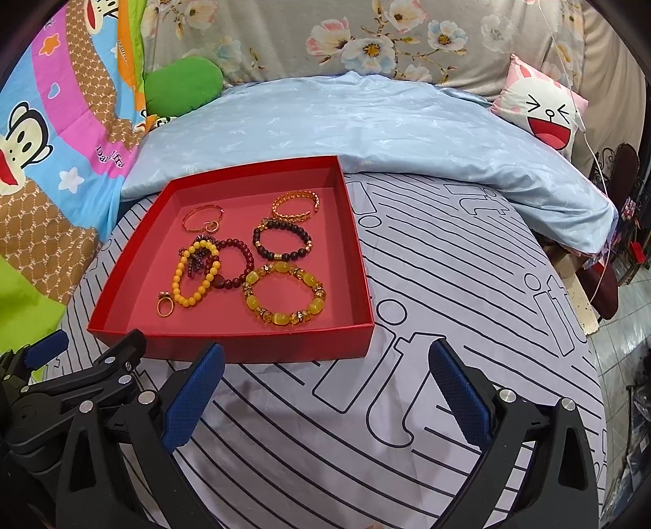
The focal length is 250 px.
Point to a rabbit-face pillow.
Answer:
(541,110)

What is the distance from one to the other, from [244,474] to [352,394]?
3.91 inches

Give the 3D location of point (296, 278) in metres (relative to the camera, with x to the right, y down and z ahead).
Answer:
(-0.028, 0.004, 0.231)

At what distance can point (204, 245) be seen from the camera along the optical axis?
242 millimetres

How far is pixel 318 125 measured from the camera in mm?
419

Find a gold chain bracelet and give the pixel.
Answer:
(295, 206)

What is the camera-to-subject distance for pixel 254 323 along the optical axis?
0.665 feet

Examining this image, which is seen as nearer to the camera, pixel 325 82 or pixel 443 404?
pixel 443 404

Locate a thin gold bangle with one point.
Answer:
(202, 219)

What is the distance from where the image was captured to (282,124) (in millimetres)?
436

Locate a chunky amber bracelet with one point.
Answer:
[284,295]

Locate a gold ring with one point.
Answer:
(165, 306)

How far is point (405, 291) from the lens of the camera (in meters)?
0.22

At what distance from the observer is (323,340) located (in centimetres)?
15.1

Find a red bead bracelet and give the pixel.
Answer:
[240, 265]

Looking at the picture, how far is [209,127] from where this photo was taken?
48.2 centimetres

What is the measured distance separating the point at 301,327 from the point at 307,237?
100mm

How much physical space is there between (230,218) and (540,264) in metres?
0.40

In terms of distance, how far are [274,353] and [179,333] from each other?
4.09 inches

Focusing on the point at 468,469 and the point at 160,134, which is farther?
the point at 160,134

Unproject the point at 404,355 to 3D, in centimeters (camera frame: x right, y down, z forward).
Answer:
(5.9, 6.3, 18.0)

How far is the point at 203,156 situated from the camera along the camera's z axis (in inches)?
14.18

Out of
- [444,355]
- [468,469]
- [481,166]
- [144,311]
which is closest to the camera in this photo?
[444,355]
